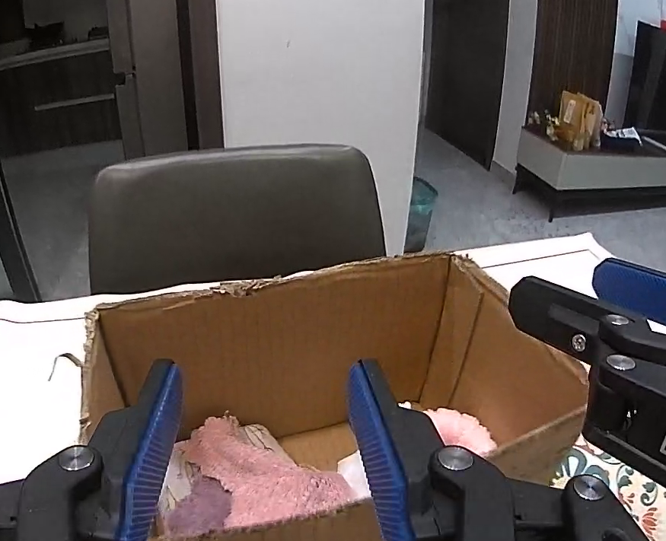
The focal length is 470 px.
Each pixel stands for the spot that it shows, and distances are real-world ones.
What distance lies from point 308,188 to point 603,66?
2653 millimetres

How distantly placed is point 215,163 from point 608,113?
2.83 meters

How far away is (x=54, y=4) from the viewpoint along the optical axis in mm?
2506

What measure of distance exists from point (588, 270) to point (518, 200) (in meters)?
2.09

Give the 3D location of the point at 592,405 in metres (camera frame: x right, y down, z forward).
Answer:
(0.058, 0.030, 0.090)

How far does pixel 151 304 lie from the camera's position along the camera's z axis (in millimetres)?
242

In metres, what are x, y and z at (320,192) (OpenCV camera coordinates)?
(-0.014, -0.097, 0.581)

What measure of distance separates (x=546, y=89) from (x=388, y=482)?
270.2 cm

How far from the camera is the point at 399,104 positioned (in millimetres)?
1322

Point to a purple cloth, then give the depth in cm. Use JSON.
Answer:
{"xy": [202, 511], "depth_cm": 24.4}

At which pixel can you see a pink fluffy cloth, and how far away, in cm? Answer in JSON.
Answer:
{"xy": [263, 473], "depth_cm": 27.1}

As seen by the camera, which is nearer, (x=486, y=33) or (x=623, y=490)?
(x=623, y=490)

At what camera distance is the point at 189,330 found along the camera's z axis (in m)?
0.26

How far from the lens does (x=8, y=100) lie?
8.066 feet

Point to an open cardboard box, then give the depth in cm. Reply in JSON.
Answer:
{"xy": [271, 336], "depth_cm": 28.0}

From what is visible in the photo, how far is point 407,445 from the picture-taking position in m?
0.09

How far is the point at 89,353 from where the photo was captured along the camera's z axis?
0.668ft

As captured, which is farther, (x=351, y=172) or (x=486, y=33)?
(x=486, y=33)

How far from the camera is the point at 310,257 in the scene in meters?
0.59

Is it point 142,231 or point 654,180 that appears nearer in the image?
point 142,231
